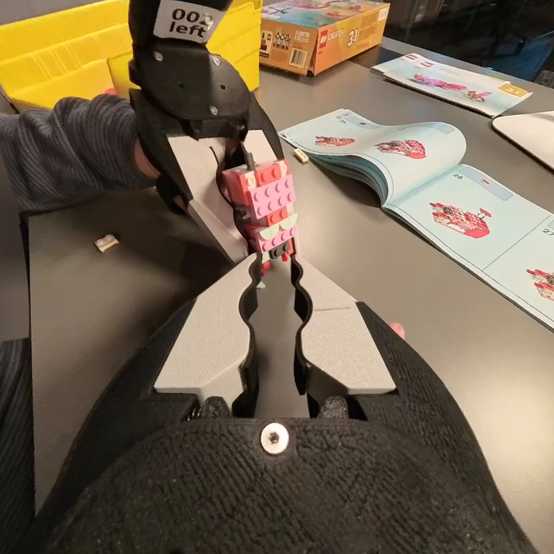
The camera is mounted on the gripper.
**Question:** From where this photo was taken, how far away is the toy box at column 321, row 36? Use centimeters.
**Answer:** 38.4

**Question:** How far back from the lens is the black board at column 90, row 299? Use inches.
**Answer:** 7.3

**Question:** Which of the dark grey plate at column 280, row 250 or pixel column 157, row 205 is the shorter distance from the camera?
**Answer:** dark grey plate at column 280, row 250

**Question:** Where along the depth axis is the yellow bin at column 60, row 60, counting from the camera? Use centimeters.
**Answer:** 31.3

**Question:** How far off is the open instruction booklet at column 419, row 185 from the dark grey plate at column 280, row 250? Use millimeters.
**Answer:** 192

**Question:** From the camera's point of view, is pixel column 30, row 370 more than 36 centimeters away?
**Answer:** Nope.

